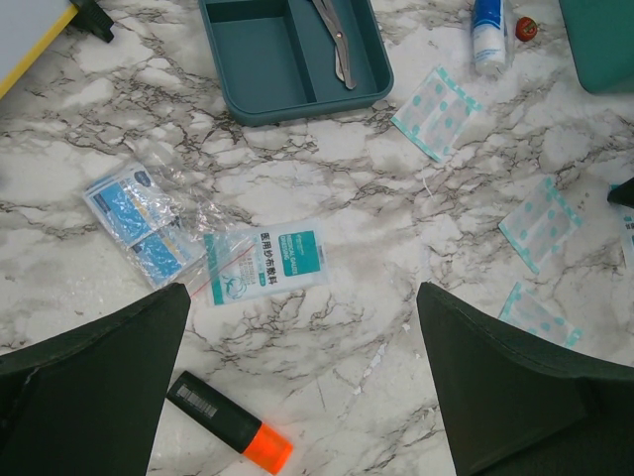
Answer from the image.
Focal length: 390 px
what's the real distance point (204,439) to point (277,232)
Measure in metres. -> 0.17
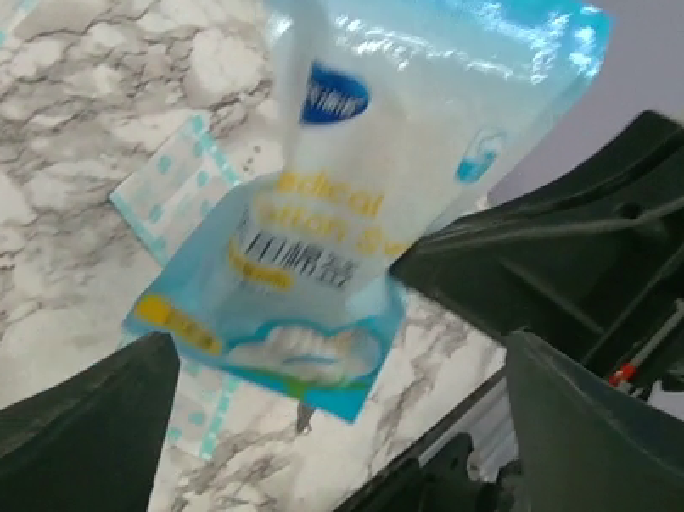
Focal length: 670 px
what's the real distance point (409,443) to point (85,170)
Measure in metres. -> 0.37
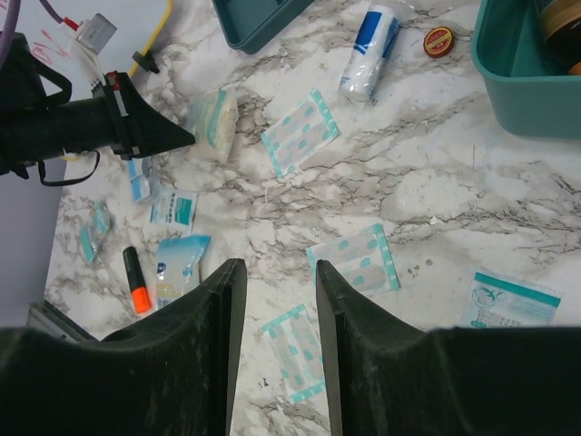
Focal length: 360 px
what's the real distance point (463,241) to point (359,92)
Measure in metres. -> 0.17
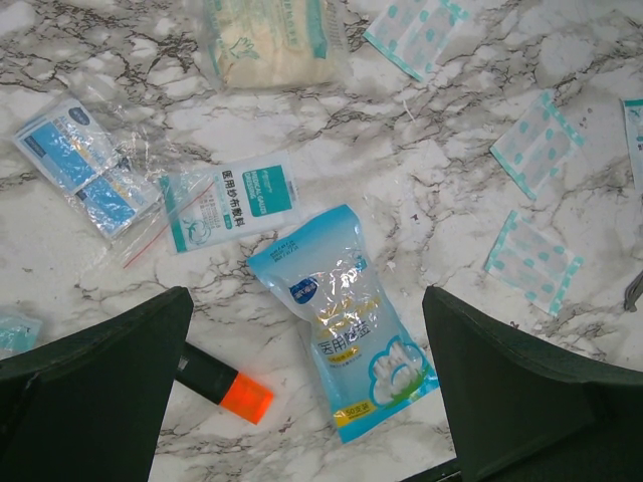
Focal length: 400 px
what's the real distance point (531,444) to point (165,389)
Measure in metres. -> 0.10
